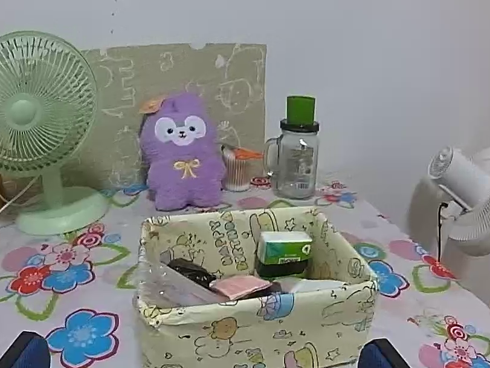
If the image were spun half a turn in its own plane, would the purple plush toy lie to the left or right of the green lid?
right
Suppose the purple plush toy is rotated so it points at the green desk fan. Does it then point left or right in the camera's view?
left
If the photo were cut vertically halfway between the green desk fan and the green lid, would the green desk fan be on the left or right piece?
left
